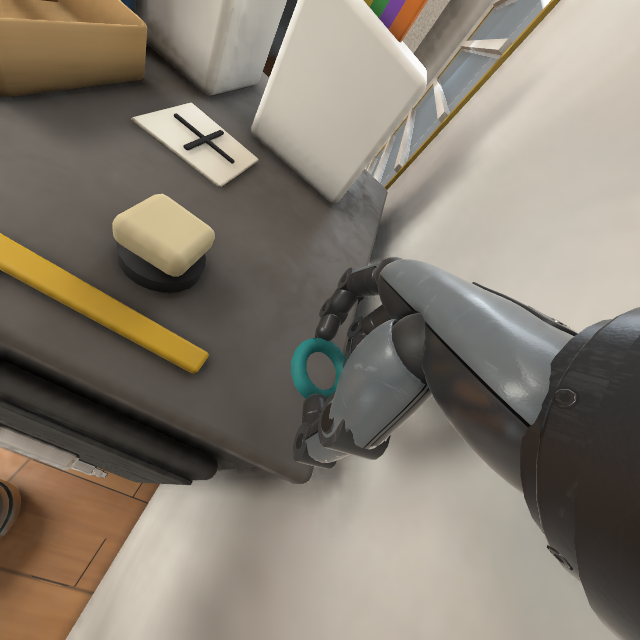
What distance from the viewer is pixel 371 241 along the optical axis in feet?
1.406

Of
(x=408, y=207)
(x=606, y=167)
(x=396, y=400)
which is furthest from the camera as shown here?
(x=408, y=207)

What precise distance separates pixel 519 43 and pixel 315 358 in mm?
762

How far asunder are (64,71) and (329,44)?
0.252 m

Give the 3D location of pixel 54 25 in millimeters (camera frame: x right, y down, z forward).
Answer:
(-202, -225, 196)

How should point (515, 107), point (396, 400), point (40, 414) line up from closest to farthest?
point (396, 400)
point (40, 414)
point (515, 107)

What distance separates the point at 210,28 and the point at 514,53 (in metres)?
0.590

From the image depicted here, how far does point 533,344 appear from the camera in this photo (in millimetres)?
57

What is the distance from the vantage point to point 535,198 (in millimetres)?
222

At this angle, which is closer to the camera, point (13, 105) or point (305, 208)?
point (13, 105)

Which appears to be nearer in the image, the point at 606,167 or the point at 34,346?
the point at 34,346

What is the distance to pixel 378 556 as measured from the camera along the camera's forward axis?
0.155m

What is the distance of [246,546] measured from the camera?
0.281 metres

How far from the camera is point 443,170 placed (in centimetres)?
45.9

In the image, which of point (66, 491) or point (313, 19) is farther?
point (66, 491)

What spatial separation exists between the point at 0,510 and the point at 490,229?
1.404 metres

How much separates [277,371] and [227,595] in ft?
0.789

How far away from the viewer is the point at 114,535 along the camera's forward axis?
3.380 feet

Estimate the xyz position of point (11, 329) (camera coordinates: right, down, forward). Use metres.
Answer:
(-0.172, 0.005, 0.144)

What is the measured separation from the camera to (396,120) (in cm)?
31.0

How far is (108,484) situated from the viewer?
108.4 cm

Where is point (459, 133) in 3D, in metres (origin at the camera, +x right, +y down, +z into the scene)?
(0.275, -0.367, 0.507)

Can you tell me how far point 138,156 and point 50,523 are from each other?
4.671 ft
